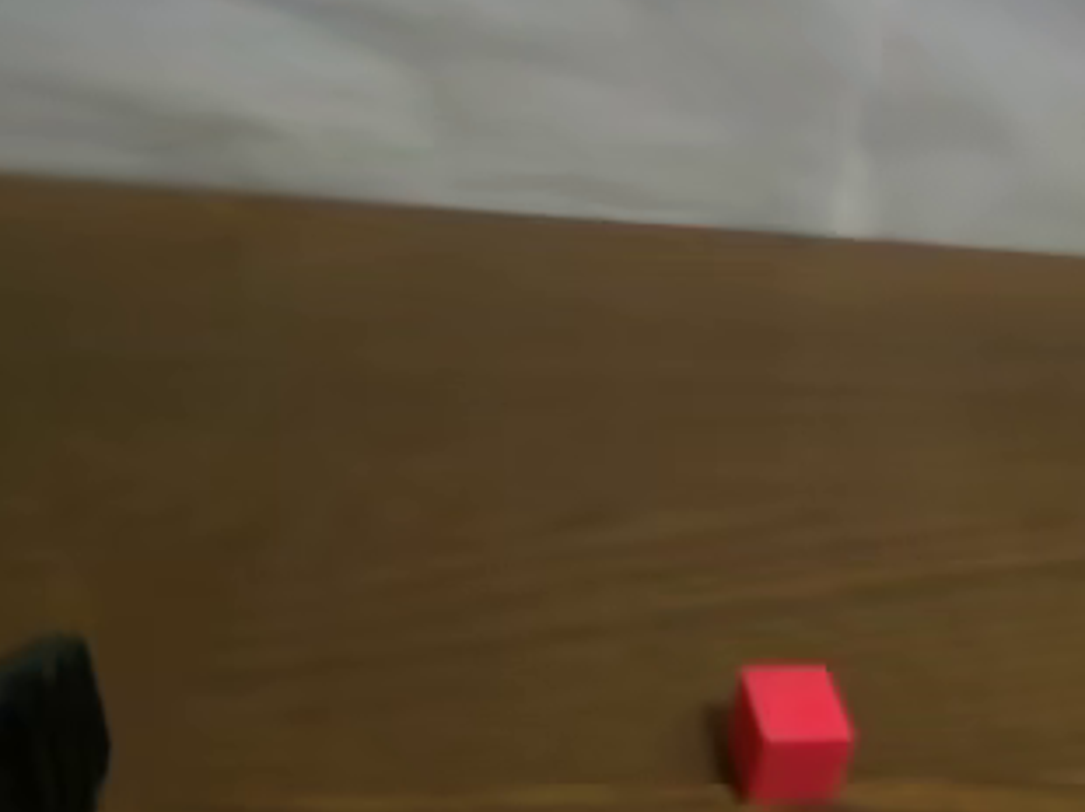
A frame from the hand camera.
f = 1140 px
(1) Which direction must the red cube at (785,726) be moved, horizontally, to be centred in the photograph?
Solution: left
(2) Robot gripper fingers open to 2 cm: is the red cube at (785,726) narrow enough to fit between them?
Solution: nope
